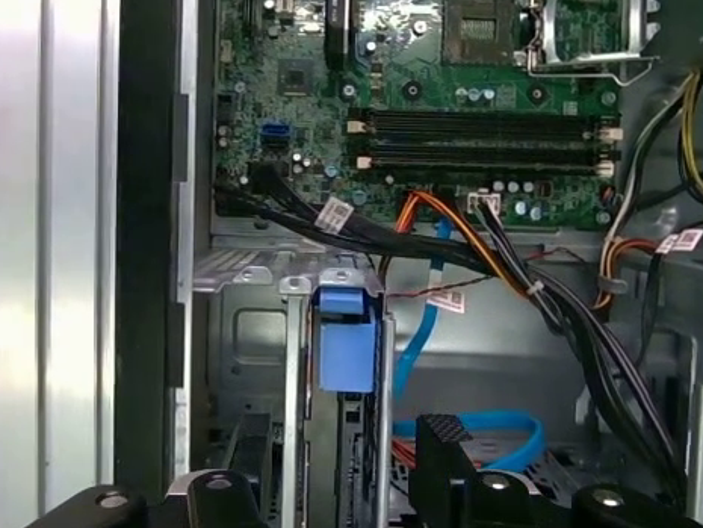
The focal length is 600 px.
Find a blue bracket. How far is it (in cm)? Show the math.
Position in the image: (349, 327)
Endpoints: (347, 288), (347, 392)
Size in pixels = 392 - 288 = 104 px
Physical size: about 4.1 cm
Depth = focal length * physical size / size in pixels = 600 * 4.1 / 104 = 23.7 cm
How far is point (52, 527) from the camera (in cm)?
9.6
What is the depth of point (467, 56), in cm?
36.1
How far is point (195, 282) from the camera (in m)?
0.24
